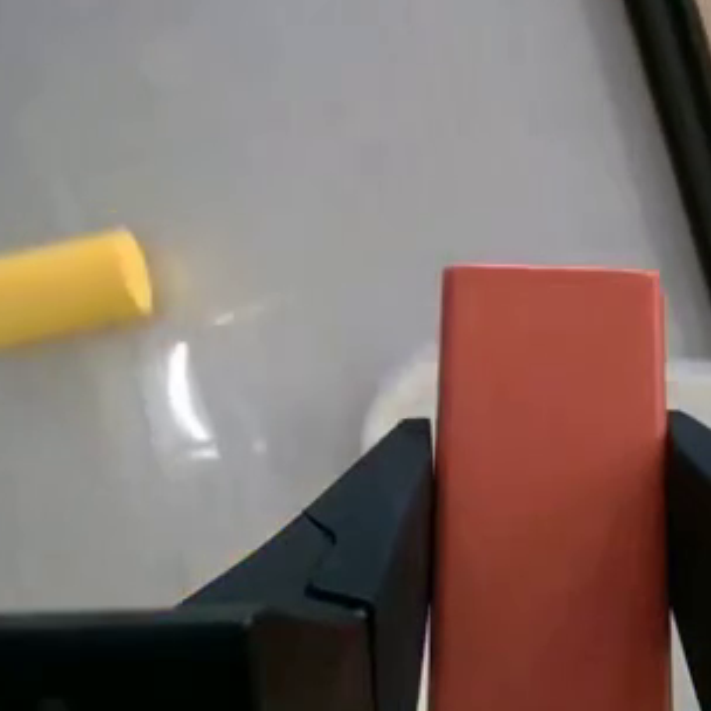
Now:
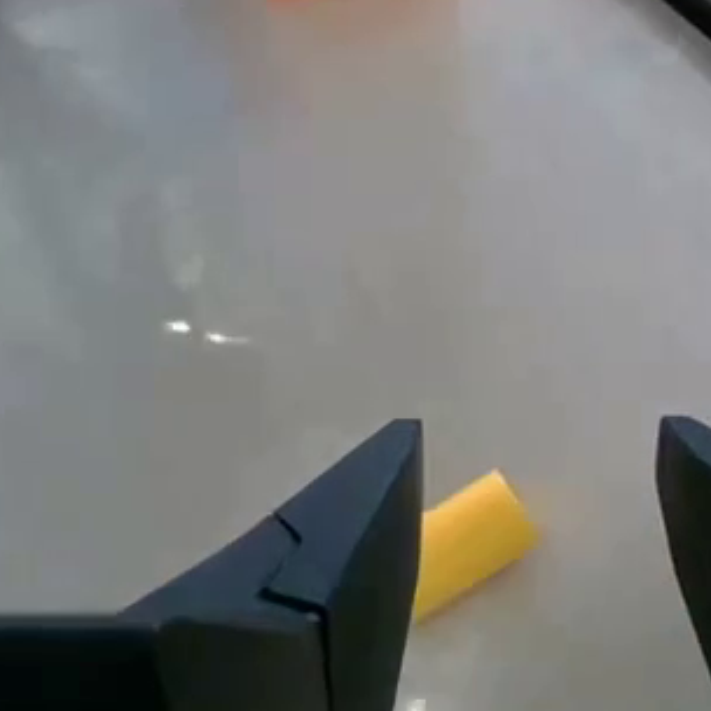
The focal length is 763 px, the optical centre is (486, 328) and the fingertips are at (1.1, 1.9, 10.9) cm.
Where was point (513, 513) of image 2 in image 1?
[119, 278]
